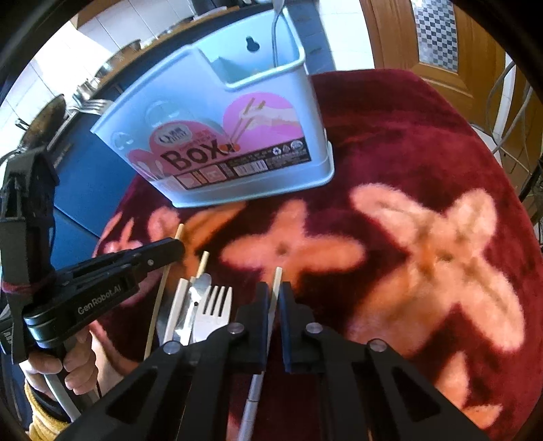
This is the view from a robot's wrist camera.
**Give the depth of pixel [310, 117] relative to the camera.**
11.9 cm.

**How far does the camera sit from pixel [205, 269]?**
16.0 cm.

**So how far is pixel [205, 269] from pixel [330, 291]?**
9.8 cm.

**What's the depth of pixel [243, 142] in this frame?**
13.6 cm.

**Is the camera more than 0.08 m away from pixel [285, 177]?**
Yes.

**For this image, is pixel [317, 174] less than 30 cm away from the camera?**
Yes.

